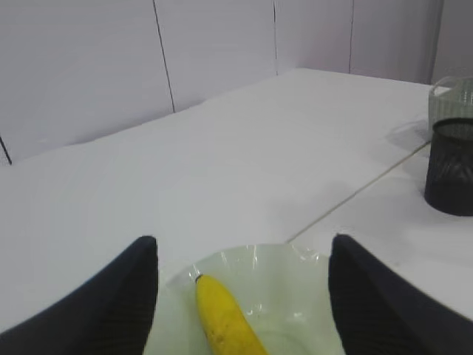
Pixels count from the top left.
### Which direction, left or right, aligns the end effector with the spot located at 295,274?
Relative to the gripper, the spot located at 295,274 is on the right.

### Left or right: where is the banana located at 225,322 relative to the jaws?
For alignment with the banana located at 225,322, the direction of travel is left.

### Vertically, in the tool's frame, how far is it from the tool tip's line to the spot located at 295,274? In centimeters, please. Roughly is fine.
In the gripper's frame, the spot located at 295,274 sits relative to its pointing line, up or down, at 16cm down.

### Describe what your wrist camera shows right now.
A yellow, banana-like object rests inside a pale greenish container, between two dark, blurry gripper fingers at the bottom of the view. Behind it is a broad white surface with upright white panels at the back. On the right there is a black cylindrical object, with part of a clear or pale item behind it.

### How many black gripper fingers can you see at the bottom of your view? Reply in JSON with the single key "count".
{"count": 2}

